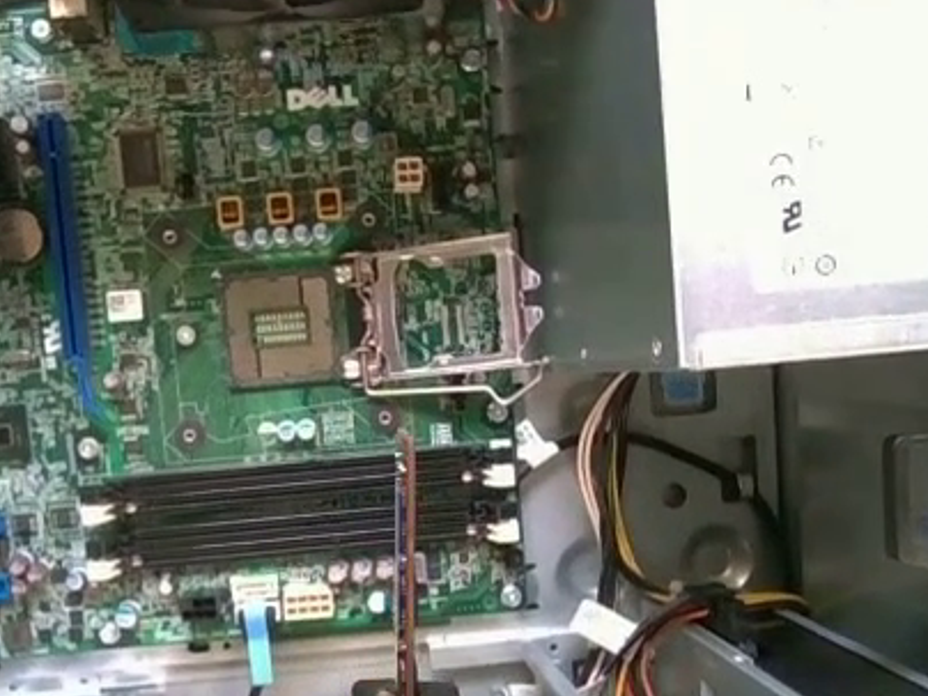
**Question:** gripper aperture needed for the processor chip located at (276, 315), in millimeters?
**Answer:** About 41 millimeters.

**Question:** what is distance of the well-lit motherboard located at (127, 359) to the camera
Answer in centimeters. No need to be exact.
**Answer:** About 35 centimeters.

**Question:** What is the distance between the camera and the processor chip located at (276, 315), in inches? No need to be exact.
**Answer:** About 14 inches.

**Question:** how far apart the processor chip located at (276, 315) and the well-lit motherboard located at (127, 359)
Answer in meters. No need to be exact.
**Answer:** About 0.06 meters.

